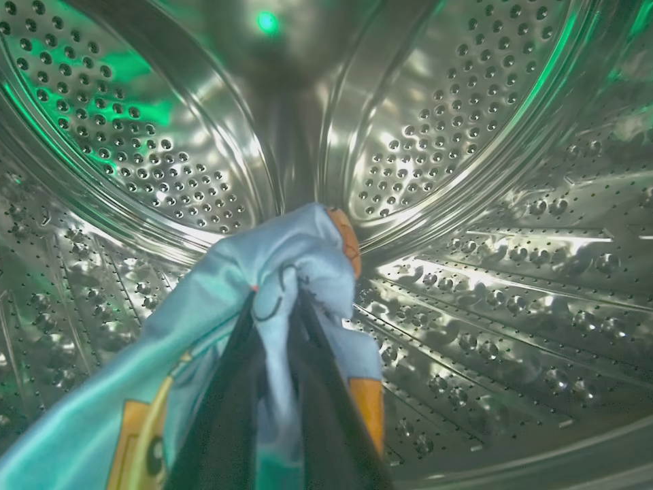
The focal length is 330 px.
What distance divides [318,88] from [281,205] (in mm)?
108

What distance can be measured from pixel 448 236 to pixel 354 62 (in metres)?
0.175

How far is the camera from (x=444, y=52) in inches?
10.88

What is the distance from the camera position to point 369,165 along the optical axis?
1.050ft

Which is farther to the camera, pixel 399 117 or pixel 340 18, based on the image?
pixel 399 117

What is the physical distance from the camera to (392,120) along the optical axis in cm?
30.2

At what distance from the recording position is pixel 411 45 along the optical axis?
0.270 metres

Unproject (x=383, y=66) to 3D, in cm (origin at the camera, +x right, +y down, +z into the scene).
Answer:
(4.4, -14.1, 27.5)

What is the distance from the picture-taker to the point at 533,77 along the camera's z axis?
28.4 centimetres

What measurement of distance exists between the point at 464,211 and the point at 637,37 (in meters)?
0.165

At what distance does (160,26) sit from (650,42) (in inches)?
13.20

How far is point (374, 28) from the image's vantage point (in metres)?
0.254

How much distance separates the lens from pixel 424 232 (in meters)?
0.346

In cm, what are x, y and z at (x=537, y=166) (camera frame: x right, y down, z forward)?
(17.6, -6.5, 30.1)

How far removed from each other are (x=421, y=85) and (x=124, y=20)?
230 millimetres

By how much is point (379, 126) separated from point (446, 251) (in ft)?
0.424

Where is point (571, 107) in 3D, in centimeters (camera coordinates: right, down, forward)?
(19.3, -10.9, 28.4)

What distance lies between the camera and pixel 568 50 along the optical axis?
10.83 inches

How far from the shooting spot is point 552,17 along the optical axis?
0.267 m
